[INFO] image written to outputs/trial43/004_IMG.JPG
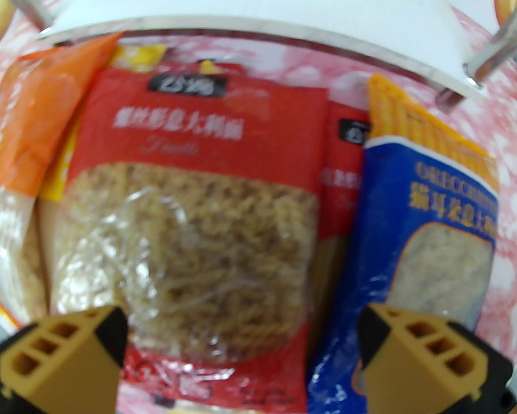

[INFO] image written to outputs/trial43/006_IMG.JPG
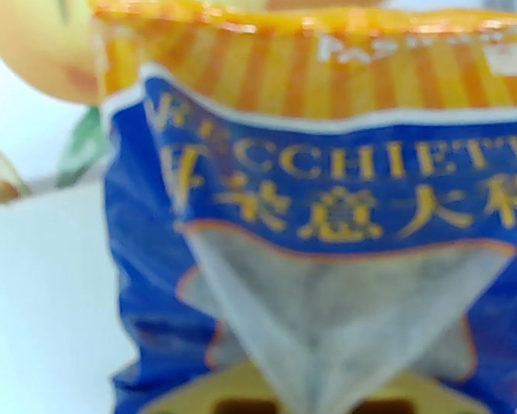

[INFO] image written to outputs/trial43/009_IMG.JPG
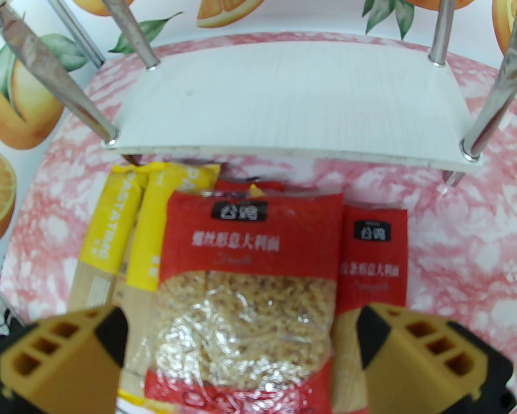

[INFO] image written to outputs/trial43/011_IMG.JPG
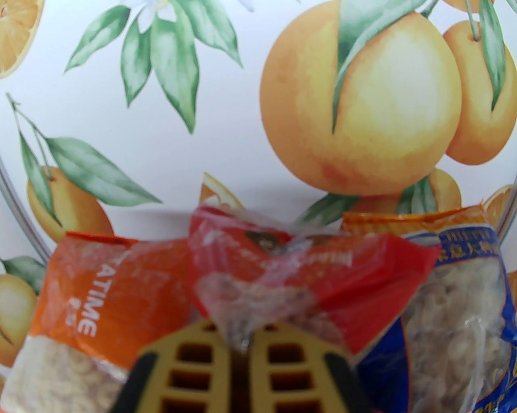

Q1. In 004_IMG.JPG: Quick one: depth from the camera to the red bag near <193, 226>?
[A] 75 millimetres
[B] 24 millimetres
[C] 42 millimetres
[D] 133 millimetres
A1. [D]

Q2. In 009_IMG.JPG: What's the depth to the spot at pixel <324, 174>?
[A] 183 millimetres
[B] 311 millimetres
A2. [B]

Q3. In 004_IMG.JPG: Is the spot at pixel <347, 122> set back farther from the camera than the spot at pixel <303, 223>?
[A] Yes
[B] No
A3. [A]

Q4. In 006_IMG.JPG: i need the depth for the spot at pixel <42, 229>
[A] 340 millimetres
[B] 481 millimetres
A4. [A]

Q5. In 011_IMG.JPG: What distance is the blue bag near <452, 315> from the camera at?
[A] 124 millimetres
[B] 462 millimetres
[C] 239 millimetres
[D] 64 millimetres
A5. [A]

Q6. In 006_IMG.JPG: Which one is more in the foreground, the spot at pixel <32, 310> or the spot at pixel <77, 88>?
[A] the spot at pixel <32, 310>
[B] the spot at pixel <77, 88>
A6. [A]

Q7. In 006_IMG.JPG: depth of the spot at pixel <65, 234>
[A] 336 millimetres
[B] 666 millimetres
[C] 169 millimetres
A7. [A]

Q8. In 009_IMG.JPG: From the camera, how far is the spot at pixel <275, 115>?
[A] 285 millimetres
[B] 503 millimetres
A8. [A]

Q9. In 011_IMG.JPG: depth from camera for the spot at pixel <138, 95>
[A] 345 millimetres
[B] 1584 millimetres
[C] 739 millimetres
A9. [A]

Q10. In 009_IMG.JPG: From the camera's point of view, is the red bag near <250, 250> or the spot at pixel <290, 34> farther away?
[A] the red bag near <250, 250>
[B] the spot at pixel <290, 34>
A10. [B]

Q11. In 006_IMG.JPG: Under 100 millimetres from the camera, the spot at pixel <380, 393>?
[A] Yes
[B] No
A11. [A]

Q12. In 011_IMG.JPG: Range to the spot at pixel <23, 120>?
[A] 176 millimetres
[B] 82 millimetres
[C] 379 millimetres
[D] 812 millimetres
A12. [C]

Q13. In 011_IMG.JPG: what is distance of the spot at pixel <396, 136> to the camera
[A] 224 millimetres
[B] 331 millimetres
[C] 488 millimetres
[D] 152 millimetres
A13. [B]

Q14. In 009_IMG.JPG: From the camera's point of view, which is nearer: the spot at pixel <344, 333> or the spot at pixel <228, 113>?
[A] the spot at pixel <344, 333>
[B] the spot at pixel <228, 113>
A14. [A]

